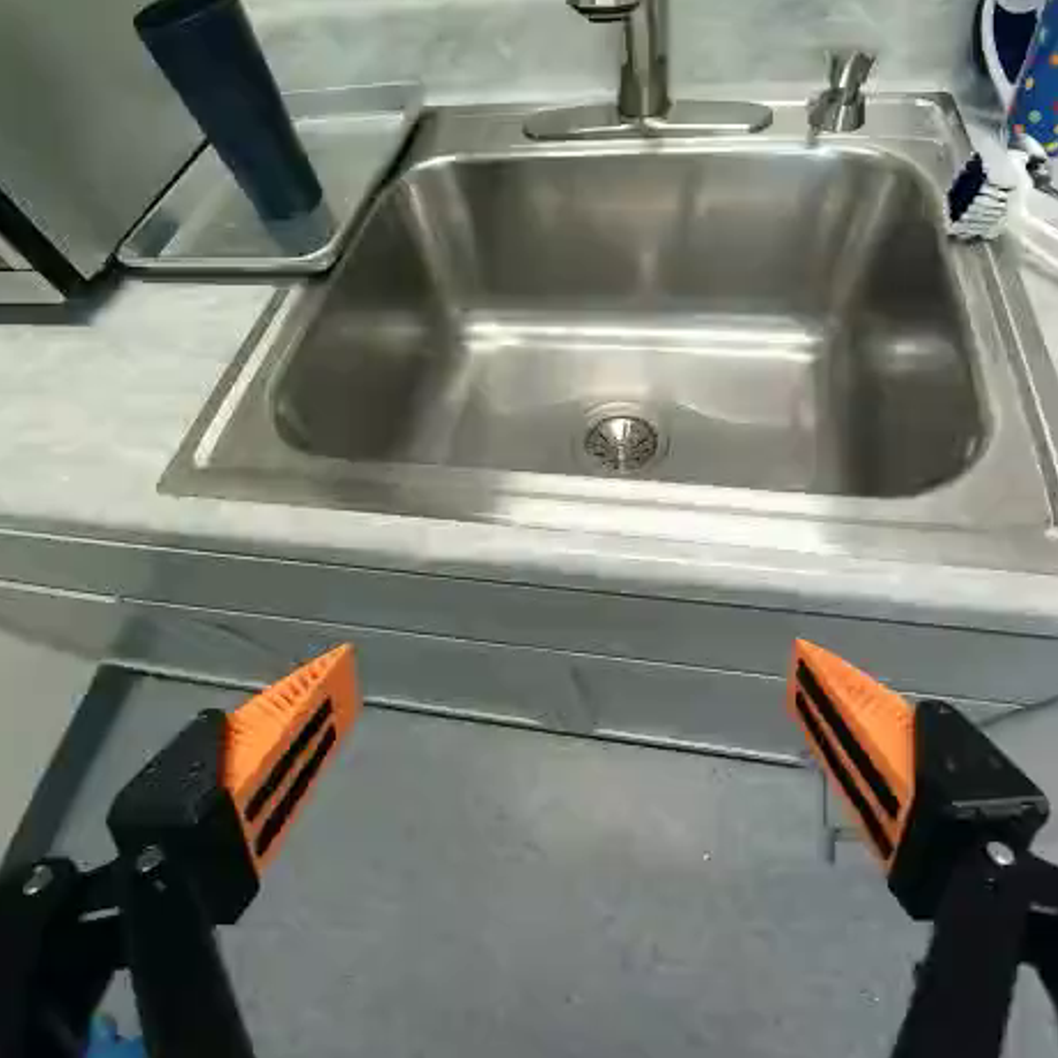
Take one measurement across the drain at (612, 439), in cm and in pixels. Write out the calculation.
Physical size ≈ 8.1 cm
Edge pixels: (590, 432), (653, 453)
Size in the image = √((653 − 590)² + (453 − 432)²) = 66 px
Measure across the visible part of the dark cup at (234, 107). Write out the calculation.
Physical size ≈ 7.4 cm
Edge pixels: (201, 125), (277, 86)
Size in the image = √((277 − 201)² + (125 − 86)²) = 85 px
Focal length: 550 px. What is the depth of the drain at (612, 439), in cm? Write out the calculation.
Depth = focal length × physical size ÷ size in the image = 550 × 8.1 ÷ 66 = 67.5 cm
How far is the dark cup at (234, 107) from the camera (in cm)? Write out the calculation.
Depth = focal length × physical size ÷ size in the image = 550 × 7.4 ÷ 85 = 47.9 cm
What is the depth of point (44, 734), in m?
1.133
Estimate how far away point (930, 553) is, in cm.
32.4
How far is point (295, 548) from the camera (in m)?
0.384
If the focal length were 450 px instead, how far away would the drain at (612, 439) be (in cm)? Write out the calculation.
Depth = focal length × physical size ÷ size in the image = 450 × 8.1 ÷ 66 = 55.2 cm
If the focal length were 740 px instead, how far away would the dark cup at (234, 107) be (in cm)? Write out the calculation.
Depth = focal length × physical size ÷ size in the image = 740 × 7.4 ÷ 85 = 64.4 cm
